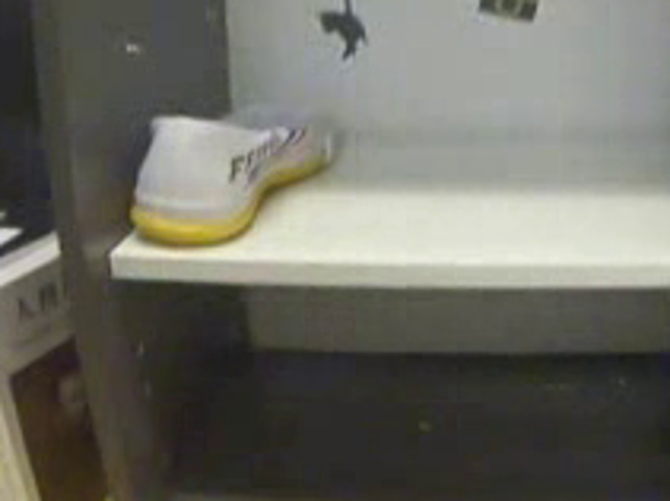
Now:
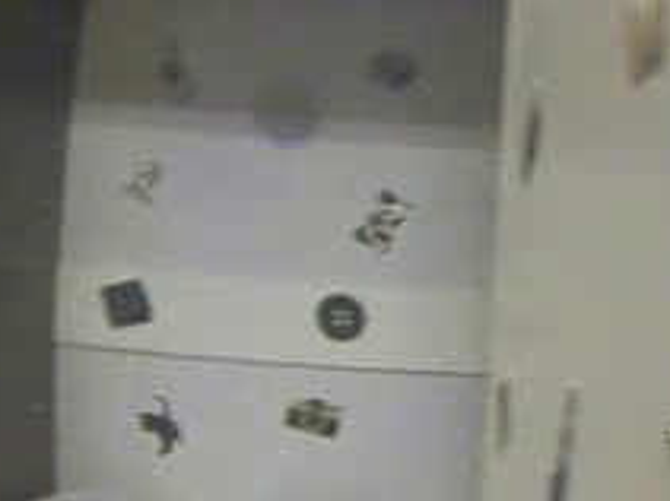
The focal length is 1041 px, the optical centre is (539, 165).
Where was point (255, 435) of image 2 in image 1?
[447, 25]
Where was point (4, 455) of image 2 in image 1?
[186, 60]
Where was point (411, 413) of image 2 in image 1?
out of view
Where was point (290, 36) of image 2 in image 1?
out of view
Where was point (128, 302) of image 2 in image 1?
out of view
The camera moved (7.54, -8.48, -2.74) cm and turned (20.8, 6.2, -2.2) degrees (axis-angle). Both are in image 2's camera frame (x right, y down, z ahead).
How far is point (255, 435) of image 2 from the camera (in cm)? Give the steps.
Same point in image 1: (447, 25)
Lens distortion: too large to triangulate
Depth ≈ 77.9 cm
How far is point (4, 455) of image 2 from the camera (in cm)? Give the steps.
Same point in image 1: (186, 60)
Lens distortion: too large to triangulate
Depth ≈ 64.5 cm
